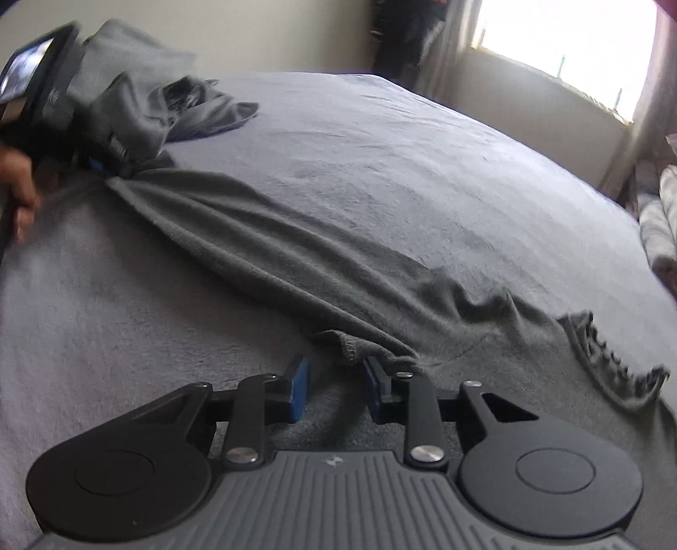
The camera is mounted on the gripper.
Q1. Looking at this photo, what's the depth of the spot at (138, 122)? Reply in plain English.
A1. Its depth is about 0.268 m.

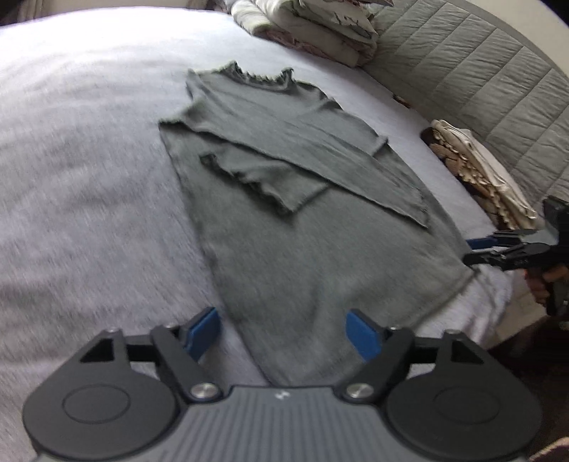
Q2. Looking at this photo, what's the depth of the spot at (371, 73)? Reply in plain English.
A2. Its depth is about 0.974 m.

